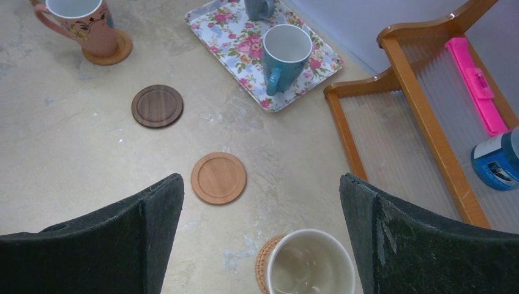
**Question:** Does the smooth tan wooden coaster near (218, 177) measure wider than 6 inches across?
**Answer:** no

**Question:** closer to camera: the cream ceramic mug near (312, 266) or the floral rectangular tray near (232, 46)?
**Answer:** the cream ceramic mug

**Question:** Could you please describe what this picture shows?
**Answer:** A gripper's two dark jaws reach over a pale surface with several mugs, round coasters, a floral tray and a wooden-framed rack holding a bright pink item.

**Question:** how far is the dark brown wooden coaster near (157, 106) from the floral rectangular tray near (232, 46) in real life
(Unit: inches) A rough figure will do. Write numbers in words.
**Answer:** eight inches

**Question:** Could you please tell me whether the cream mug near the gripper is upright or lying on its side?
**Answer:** Upright

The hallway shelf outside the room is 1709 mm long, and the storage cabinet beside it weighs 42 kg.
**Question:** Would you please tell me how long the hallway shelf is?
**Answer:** 1709 mm

